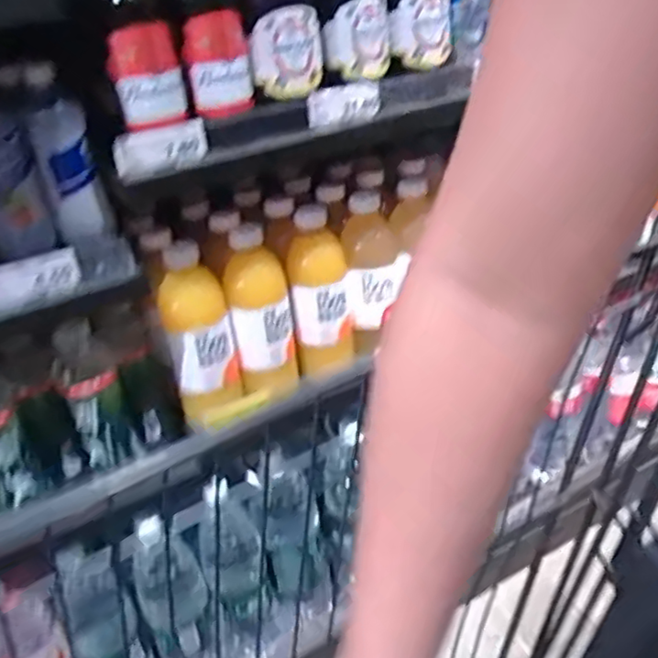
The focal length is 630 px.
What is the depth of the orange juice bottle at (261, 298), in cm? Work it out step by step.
Opposite edges: (241, 223), (278, 393)
Real size ≈ 22.4 cm
Apparent size = √((278 − 241)² + (393 − 223)²) = 174 px
Distance from the camera = focal length × real size ÷ apparent size = 630 × 22.4 ÷ 174 = 81.1 cm
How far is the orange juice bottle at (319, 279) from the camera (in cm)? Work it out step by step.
Opposite edges: (307, 204), (332, 370)
Real size ≈ 22.6 cm
Apparent size = √((332 − 307)² + (370 − 204)²) = 168 px
Distance from the camera = focal length × real size ÷ apparent size = 630 × 22.6 ÷ 168 = 84.8 cm
